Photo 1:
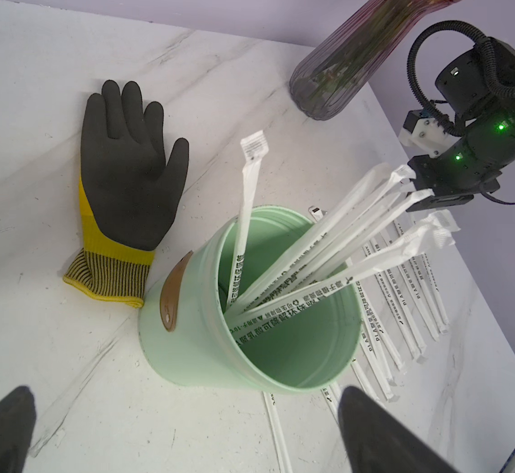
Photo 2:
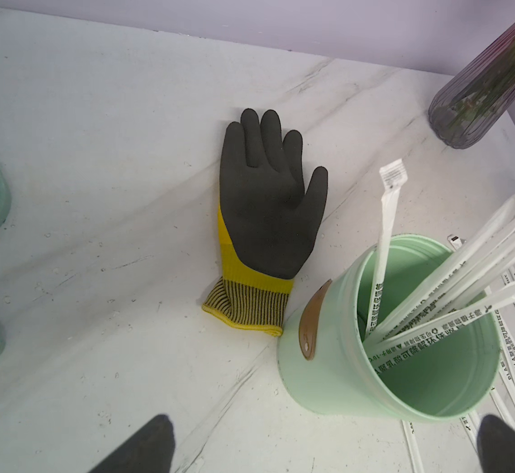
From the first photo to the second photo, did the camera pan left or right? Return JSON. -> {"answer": "left"}
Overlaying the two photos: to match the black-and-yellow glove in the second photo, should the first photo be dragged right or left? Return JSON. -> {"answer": "right"}
